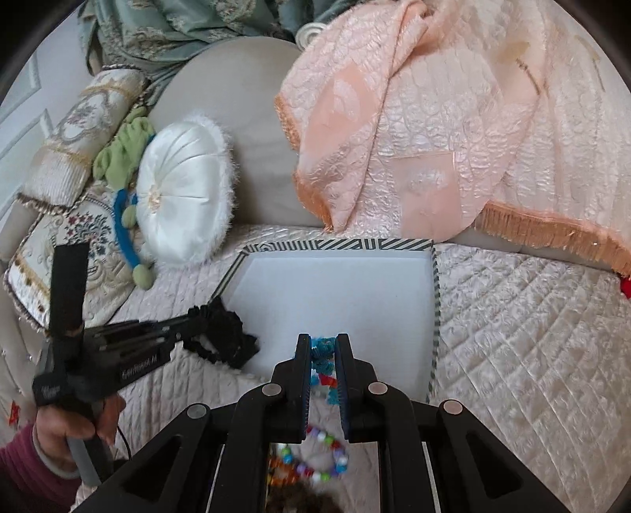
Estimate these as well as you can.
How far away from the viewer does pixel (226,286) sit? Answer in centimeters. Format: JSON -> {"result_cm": 39.4}
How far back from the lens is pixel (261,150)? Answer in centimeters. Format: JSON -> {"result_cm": 44.1}
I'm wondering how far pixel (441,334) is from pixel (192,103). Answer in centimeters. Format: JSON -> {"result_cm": 71.4}
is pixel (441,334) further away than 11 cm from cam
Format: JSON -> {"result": true}
